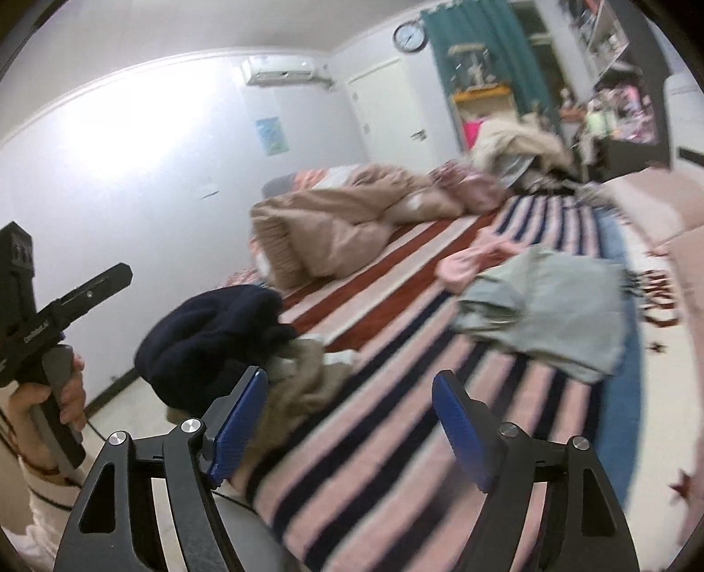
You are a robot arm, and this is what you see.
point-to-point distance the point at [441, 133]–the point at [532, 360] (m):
3.002
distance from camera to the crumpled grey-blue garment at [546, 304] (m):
0.326
